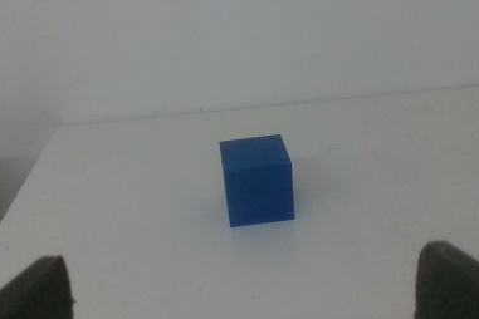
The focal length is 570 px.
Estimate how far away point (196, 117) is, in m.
0.638
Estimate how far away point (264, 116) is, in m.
0.624
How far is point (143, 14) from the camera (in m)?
0.592
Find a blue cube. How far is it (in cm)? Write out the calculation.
Pixel: (257, 181)
Edges: (253, 137), (263, 223)
Size in the image = sqrt((263 - 253)^2 + (223 - 137)^2) = 87 px
True size ≈ 6.8 cm
Depth = focal length * true size / size in the image = 570 * 6.8 / 87 = 44.6 cm
